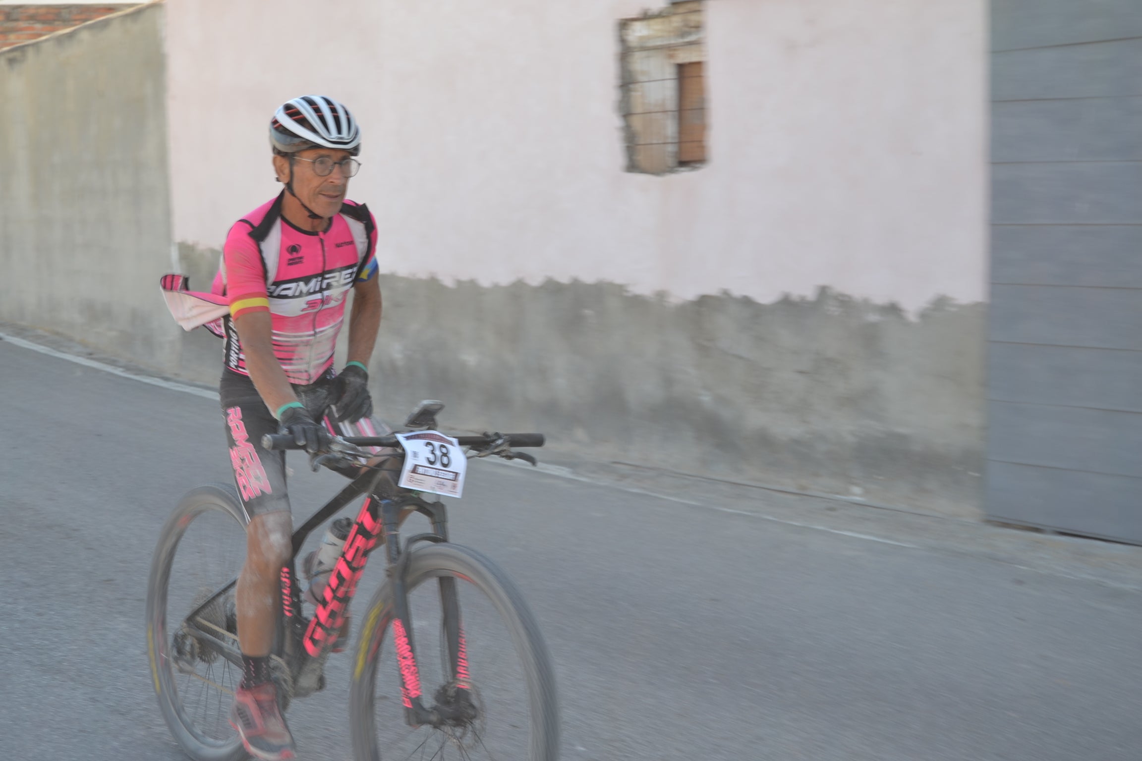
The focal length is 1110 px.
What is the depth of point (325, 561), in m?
3.271
